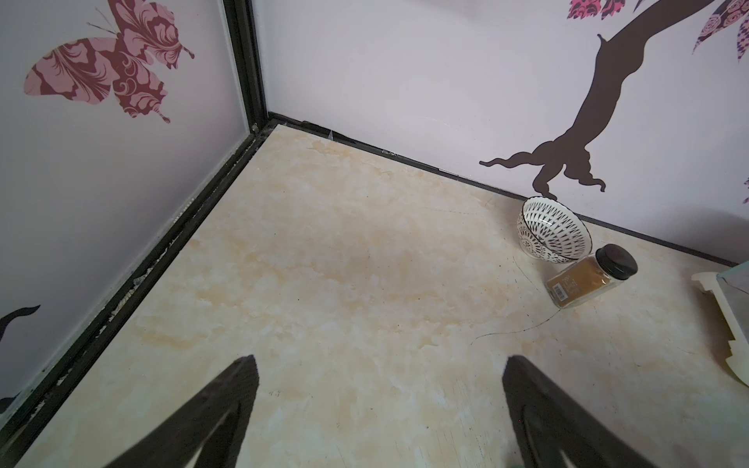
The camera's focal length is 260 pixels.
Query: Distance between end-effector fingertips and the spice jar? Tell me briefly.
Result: 37.1 cm in a straight line.
